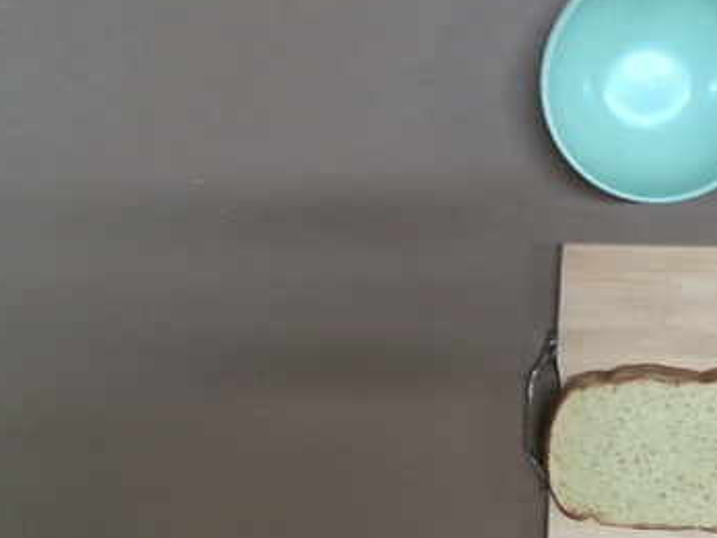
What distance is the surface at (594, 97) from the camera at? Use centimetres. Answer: around 47.1 cm
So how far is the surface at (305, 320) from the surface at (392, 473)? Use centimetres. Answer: around 12.4 cm
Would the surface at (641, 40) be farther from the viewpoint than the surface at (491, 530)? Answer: no
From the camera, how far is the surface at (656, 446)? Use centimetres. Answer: around 49.5 cm
